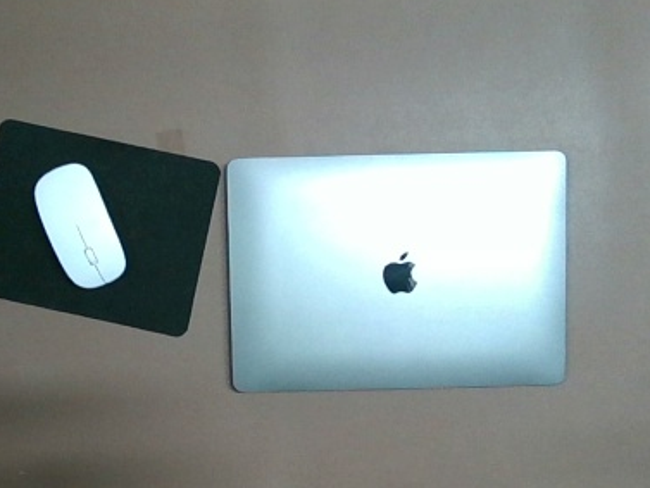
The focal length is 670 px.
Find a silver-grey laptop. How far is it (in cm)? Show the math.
Location: (388, 271)
Endpoints: (230, 275), (564, 267)
Size in the image = sqrt((564 - 230)^2 + (275 - 267)^2) = 334 px
Actual size: about 30.1 cm
Distance from the camera = focal length * actual size / size in the image = 670 * 30.1 / 334 = 60.4 cm
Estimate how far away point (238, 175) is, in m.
0.600
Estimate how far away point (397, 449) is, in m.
0.618
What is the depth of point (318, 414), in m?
0.617
